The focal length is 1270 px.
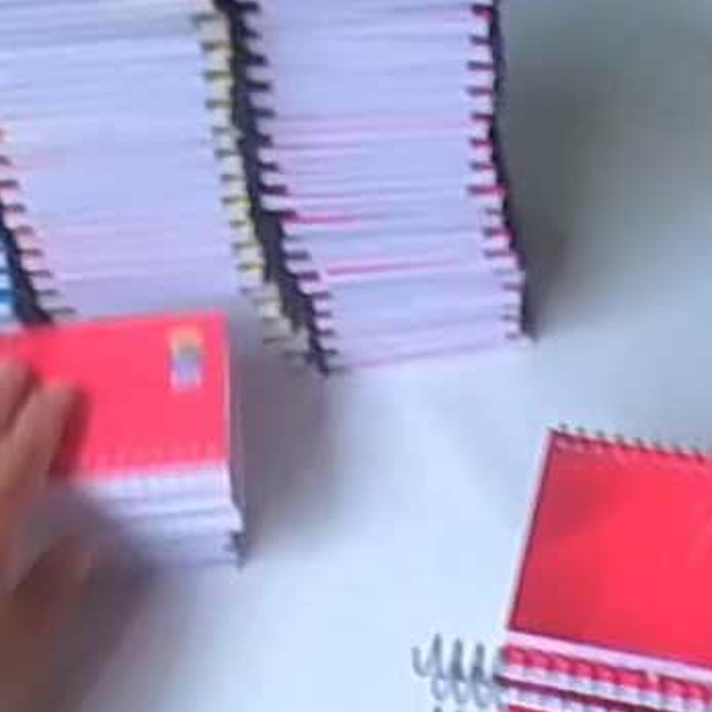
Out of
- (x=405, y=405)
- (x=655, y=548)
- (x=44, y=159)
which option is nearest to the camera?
(x=655, y=548)

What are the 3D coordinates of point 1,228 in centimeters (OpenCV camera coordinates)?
(-13.2, -4.8, 47.4)

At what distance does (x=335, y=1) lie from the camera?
0.434m

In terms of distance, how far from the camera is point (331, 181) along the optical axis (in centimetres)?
48.8

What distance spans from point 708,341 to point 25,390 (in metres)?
0.299

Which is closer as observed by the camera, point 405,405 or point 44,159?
point 44,159

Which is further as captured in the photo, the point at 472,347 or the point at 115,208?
the point at 472,347

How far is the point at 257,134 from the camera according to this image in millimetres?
468

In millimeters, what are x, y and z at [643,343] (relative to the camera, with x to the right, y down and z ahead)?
(129, -6, 568)

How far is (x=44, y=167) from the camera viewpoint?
0.460m

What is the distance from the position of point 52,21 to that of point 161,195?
7.9 centimetres

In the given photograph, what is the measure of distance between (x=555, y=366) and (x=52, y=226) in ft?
0.726

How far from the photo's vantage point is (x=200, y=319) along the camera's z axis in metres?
0.499

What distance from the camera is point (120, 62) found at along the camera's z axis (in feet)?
1.415

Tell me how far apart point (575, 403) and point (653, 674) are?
19.4cm

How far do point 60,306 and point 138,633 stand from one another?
0.131 m

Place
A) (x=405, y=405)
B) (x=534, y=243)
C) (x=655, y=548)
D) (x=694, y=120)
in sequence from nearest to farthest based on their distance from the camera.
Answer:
(x=655, y=548) → (x=405, y=405) → (x=534, y=243) → (x=694, y=120)

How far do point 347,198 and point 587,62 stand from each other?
27.2 cm

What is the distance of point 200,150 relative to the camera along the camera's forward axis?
457 mm

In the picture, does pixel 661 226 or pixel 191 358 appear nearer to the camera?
pixel 191 358

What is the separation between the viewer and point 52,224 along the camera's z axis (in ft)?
1.572

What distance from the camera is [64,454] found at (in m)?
0.443

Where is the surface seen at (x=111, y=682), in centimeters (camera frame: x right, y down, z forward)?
(-8.5, 11.3, 45.5)
